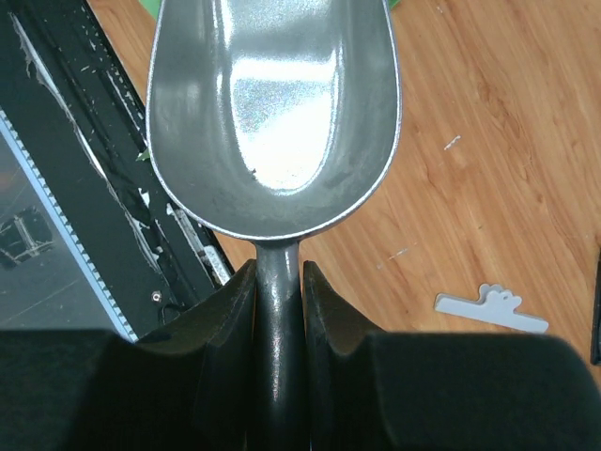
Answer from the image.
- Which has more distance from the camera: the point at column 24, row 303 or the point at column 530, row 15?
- the point at column 530, row 15
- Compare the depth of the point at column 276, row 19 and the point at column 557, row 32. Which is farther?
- the point at column 557, row 32
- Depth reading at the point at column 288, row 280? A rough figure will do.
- ~12 cm
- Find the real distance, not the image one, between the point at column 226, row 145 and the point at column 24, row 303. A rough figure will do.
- ~35 cm
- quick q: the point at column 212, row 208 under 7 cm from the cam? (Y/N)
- N
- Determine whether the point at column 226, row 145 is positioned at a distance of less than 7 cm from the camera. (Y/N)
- N
